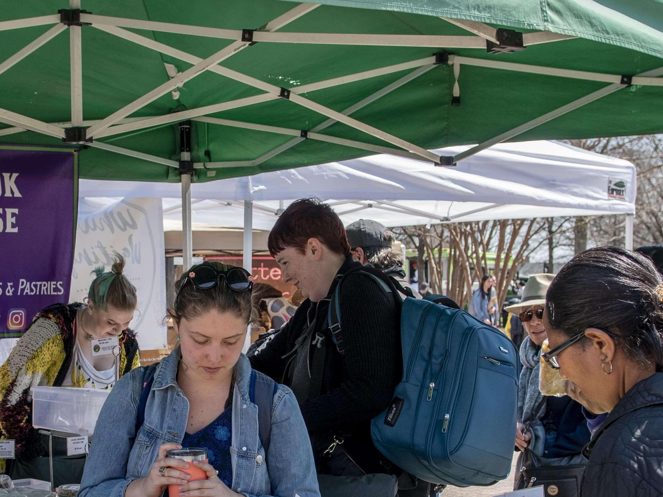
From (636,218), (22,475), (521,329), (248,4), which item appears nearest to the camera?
(248,4)

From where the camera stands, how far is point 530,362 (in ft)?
16.9

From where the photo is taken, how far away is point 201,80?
4.56 metres

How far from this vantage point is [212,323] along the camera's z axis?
273cm

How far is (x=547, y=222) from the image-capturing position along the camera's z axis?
20813 millimetres

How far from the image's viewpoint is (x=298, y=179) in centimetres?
861

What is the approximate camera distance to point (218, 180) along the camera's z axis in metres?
6.67

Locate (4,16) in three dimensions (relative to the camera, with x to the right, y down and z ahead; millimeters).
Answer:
(-1073, -758, 3658)

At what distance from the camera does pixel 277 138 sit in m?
5.47

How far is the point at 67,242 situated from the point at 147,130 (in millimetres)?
731

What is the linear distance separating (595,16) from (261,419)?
4.09 feet

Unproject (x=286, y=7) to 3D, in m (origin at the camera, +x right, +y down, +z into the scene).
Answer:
(-0.14, -0.72, 3.46)

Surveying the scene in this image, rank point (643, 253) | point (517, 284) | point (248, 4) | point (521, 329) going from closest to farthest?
point (248, 4)
point (643, 253)
point (521, 329)
point (517, 284)

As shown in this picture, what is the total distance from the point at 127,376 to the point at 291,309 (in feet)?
32.2

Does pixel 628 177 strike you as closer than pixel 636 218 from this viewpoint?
Yes

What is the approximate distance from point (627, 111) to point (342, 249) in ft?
4.21

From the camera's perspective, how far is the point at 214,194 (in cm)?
871

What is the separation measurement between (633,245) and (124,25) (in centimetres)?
1316

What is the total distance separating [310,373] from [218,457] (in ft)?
3.21

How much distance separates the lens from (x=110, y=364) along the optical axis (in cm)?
492

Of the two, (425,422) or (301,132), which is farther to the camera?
(301,132)

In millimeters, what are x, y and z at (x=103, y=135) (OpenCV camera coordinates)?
(-1096, -538, 5344)

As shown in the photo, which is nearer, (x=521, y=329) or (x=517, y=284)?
(x=521, y=329)
